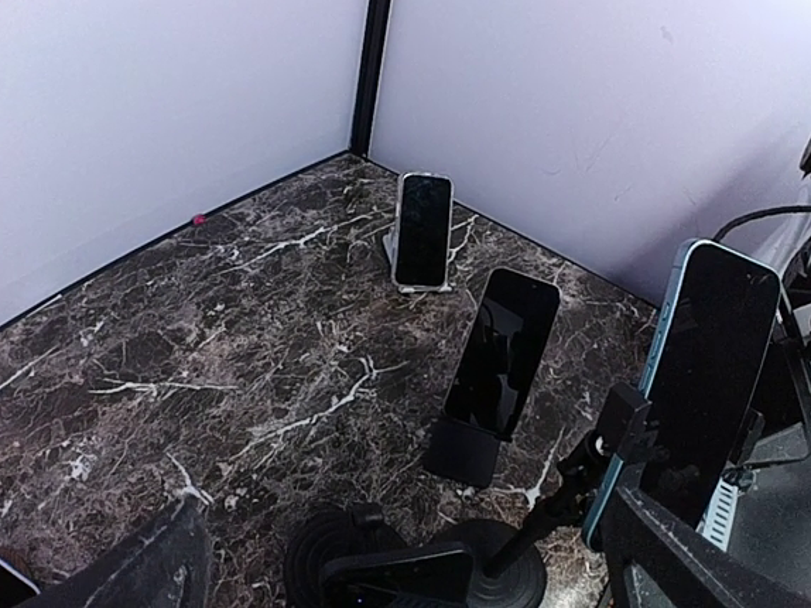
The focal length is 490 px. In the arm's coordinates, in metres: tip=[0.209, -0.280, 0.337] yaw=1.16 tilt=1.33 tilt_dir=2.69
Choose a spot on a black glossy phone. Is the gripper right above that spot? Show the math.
Black glossy phone: at (517, 307)
Spot straight below the gripper: below the picture
Gap right in the picture ≈ 0.131 m
Gap up in the picture ≈ 0.274 m
Picture right, in the arm's axes = (cos(yaw), sin(yaw)) = (cos(1.16), sin(1.16)) = (0.399, 0.917)
Picture up, in the arm's axes = (-sin(yaw), cos(yaw)) = (-0.917, 0.399)
Move = gap right × picture right + gap up × picture up = 0.131 × (0.399, 0.917) + 0.274 × (-0.917, 0.399) = (-0.199, 0.229) m
Goal = tip + move = (0.209, -0.280) + (-0.199, 0.229) = (0.010, -0.051) m
Distance to move = √((-0.199)² + 0.229²) = 0.303 m
Lined up (within 0.02 m)? 0.303 ≥ 0.02, so no
